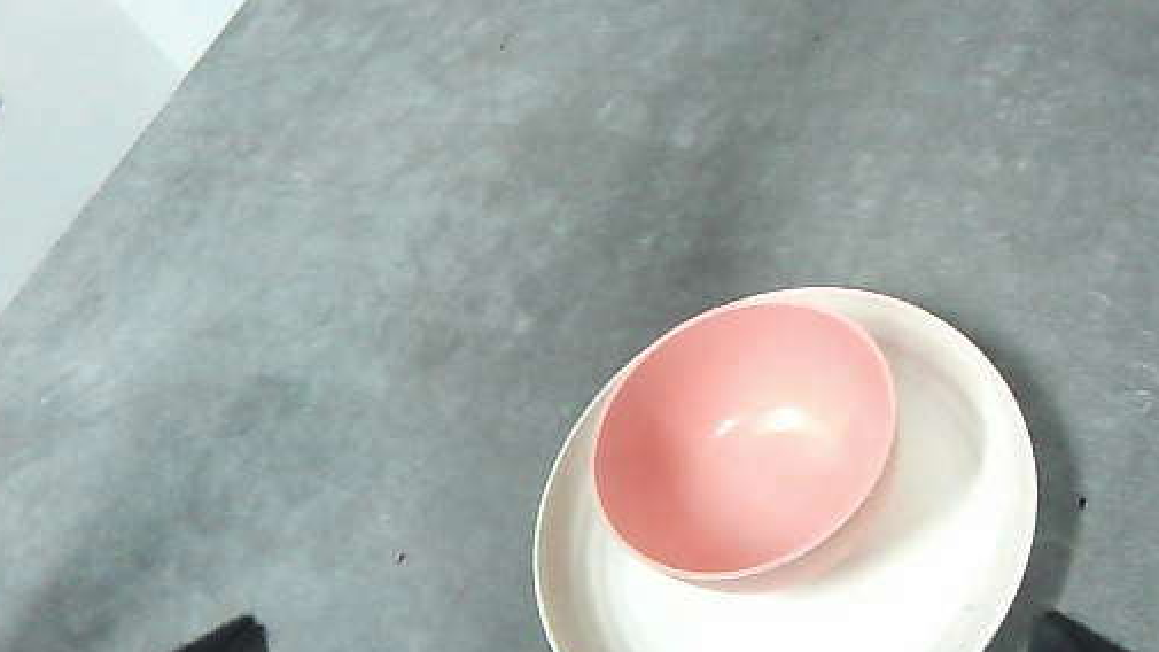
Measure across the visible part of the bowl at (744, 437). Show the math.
Actual size ≈ 11.7 cm
Edge pixels: (634, 549), (856, 326)
Apparent size = √((856 − 634)² + (549 − 326)²) = 315 px
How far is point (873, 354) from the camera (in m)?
0.37
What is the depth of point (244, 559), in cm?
54.2
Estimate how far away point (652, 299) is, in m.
0.52
